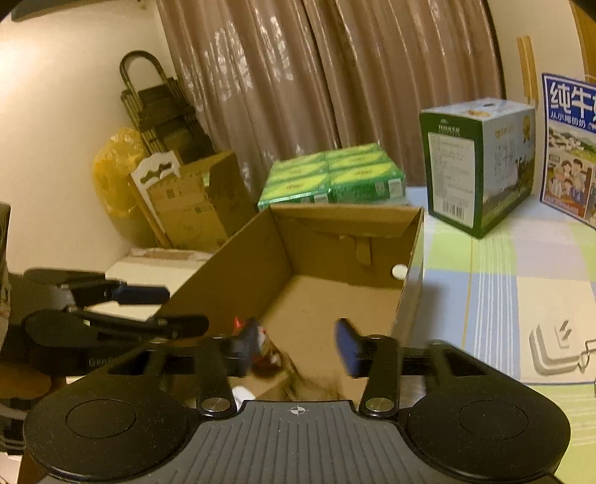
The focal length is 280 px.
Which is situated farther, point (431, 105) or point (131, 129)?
point (131, 129)

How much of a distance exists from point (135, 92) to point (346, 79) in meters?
1.270

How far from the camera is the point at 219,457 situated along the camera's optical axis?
0.134 feet

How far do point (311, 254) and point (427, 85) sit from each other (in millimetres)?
1177

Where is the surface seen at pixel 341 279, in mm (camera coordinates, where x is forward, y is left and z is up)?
(404, -63, -32)

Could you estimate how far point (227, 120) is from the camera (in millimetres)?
1594

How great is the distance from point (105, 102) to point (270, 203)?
60.27 inches

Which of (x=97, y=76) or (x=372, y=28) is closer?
(x=372, y=28)

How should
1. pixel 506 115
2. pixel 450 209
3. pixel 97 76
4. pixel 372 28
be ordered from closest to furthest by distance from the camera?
pixel 506 115, pixel 450 209, pixel 372 28, pixel 97 76

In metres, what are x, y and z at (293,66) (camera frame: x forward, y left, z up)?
(1.233, 0.026, 1.018)

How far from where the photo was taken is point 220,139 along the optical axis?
173.7 cm

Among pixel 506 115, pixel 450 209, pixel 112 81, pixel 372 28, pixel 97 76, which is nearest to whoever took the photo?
pixel 506 115

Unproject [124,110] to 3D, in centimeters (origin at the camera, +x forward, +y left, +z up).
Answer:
(129.7, 107.0, 90.5)

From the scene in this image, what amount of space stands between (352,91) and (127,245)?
152.5cm

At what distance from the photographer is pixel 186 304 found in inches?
11.07

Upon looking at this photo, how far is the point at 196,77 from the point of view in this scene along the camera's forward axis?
1502 millimetres

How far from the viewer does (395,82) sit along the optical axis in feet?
3.644

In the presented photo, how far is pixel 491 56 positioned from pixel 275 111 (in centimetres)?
121.7

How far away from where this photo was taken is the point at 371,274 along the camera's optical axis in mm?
371

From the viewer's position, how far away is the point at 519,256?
339mm

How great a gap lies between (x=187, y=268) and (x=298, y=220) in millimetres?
898

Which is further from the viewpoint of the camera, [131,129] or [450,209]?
[131,129]

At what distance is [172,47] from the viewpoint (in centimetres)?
138.1
